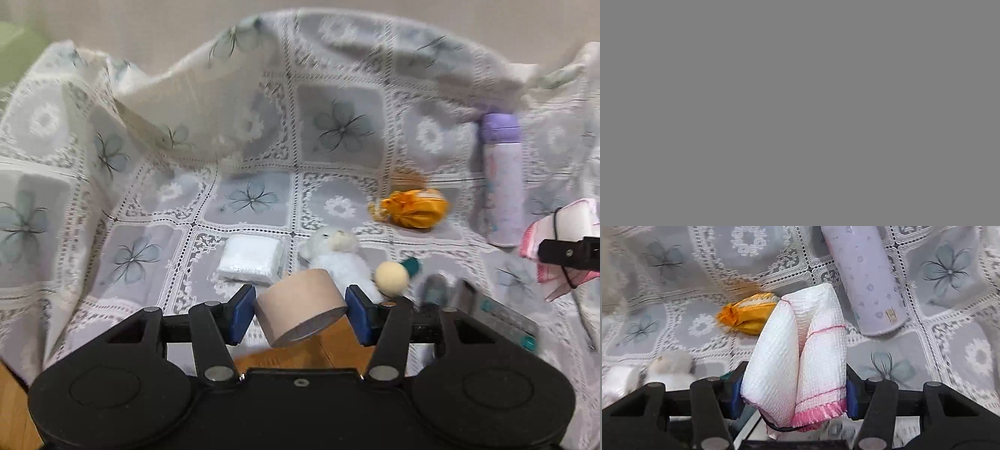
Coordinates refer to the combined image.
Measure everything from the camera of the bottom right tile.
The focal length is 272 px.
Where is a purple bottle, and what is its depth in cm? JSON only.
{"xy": [859, 266], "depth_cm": 29.1}
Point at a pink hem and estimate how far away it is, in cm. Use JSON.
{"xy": [821, 414], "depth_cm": 10.7}
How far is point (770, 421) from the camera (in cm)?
11.1
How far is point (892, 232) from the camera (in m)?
0.300
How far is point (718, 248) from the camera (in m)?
0.326
